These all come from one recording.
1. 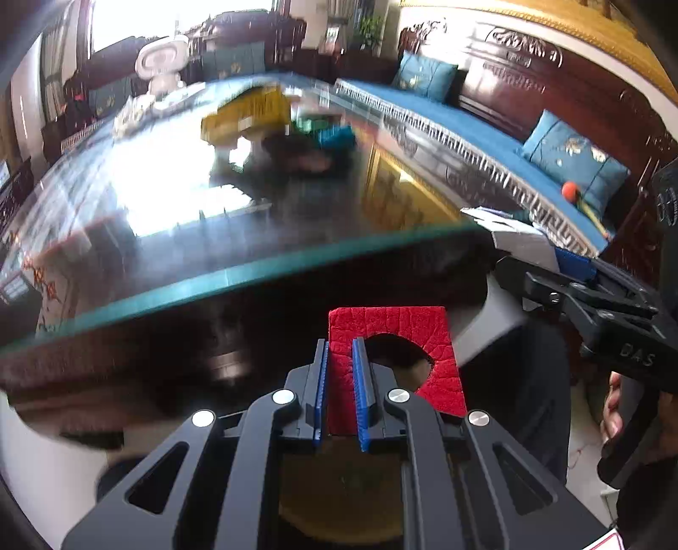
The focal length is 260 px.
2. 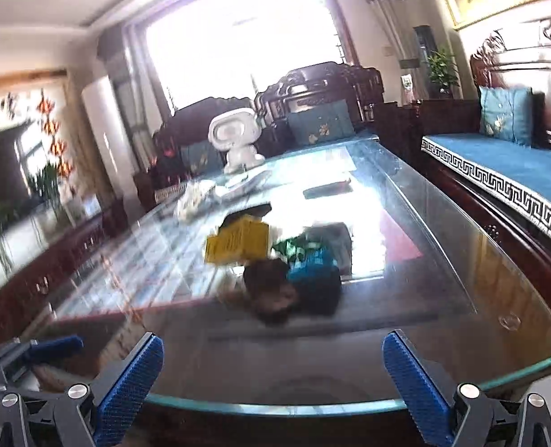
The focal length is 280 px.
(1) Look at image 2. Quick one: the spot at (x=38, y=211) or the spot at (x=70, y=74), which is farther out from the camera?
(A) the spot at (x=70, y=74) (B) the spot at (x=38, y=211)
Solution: A
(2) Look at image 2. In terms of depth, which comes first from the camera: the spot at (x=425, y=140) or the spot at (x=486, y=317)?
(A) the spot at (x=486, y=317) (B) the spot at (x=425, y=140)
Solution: A
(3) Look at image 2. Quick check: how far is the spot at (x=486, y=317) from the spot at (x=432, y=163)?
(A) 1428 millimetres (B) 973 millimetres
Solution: A
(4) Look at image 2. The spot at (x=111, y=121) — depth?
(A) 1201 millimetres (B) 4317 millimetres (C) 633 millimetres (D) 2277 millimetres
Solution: D
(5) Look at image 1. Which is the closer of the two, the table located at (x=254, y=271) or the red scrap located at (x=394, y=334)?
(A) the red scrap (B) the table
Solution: A
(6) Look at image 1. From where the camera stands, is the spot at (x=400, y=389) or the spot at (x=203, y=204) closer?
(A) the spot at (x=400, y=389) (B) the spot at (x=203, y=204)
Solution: A
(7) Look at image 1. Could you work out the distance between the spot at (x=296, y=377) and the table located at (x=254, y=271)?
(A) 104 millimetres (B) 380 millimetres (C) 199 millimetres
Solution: A
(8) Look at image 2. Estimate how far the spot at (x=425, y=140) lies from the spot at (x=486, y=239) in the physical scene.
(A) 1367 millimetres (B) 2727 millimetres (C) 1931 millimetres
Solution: A
